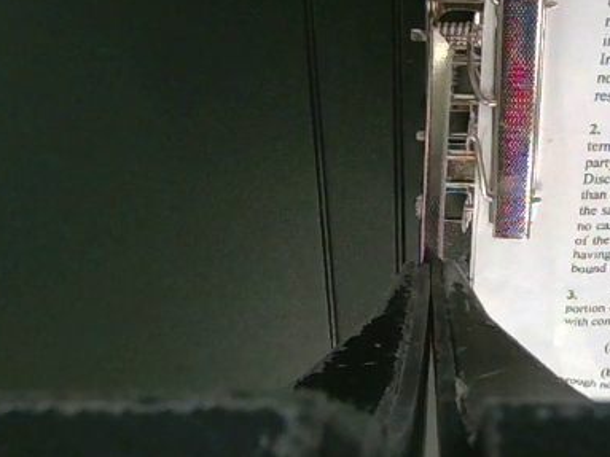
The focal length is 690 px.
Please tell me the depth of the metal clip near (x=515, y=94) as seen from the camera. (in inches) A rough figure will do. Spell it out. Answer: Six inches.
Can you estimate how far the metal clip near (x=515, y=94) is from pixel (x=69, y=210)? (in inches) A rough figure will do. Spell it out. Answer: Five inches.
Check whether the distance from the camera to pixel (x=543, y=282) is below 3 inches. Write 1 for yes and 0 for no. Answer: 0
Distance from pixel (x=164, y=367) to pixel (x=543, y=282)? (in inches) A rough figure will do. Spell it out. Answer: Five inches.
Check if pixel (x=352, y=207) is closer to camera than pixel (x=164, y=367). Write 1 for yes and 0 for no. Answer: 1
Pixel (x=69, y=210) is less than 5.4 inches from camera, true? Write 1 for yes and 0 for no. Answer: 0
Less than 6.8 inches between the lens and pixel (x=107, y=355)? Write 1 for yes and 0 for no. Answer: 0
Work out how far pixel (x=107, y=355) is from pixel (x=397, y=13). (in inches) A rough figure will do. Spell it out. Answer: Five inches.
